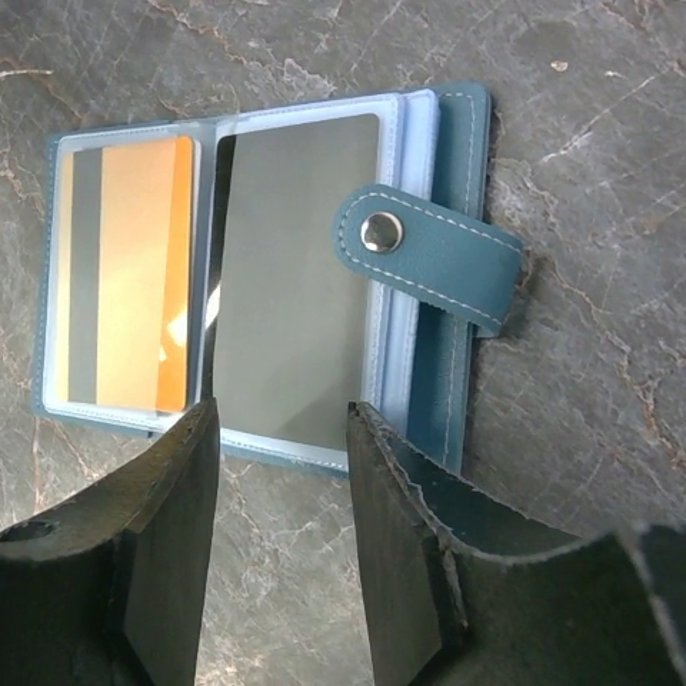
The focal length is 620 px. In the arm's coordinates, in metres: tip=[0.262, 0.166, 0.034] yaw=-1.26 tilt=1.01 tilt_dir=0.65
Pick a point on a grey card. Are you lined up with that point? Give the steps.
Grey card: at (293, 296)
Going straight down, the gripper lands at: (313, 410)
Error right in the image: about -0.005 m
Error up in the image: about 0.030 m
Image right, in the arm's axes = (cos(yaw), sin(yaw)) = (cos(-1.26), sin(-1.26)) = (0.306, -0.952)
Image up, in the arm's axes = (-sin(yaw), cos(yaw)) = (0.952, 0.306)
Move = error right * image right + error up * image up = -0.005 * (0.306, -0.952) + 0.030 * (0.952, 0.306) = (0.027, 0.014) m
New position = tip + move = (0.262, 0.166) + (0.027, 0.014) = (0.289, 0.180) m
Length of the move = sqrt(0.027^2 + 0.014^2) = 0.030 m
Lined up (within 0.02 m)? 0.030 >= 0.02, so no
